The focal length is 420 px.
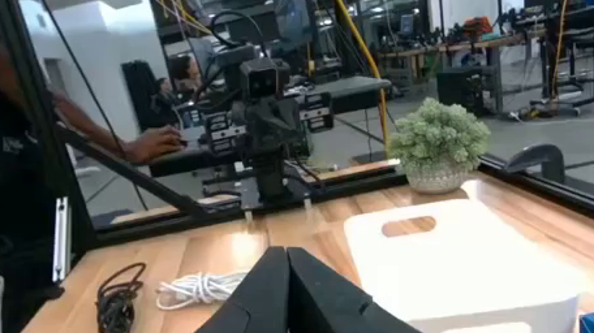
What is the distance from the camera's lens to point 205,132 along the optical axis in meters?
0.60

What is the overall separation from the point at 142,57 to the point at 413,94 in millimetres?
3500

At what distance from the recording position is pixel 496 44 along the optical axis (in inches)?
208.27

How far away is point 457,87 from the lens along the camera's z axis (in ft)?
18.36

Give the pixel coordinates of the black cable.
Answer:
(117,303)

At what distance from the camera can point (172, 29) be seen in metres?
4.87

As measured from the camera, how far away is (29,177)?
806 mm

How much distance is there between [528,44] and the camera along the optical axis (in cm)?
547.7

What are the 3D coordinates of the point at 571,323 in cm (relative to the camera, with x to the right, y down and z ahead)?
(16.1, 9.3, 26.2)

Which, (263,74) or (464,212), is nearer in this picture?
(464,212)

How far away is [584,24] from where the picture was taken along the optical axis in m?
4.73

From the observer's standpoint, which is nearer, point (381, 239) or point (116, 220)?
point (381, 239)

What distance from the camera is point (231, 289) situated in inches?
18.79

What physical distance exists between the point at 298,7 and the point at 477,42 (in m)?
4.88

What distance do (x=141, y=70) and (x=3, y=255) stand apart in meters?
4.53

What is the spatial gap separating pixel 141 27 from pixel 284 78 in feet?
15.97

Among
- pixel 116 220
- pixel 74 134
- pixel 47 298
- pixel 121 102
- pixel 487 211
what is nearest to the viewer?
pixel 487 211

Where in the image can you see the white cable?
(207, 288)

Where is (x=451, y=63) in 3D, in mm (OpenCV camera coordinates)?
(1942, -1312, 5709)
